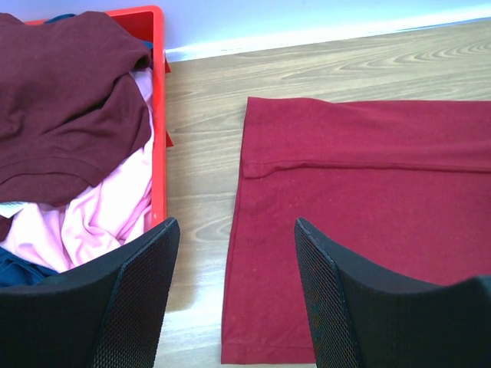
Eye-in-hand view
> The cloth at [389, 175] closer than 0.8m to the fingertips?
yes
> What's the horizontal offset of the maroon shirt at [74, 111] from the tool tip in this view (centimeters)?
left: 18.5
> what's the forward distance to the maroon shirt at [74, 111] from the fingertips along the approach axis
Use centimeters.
19.4
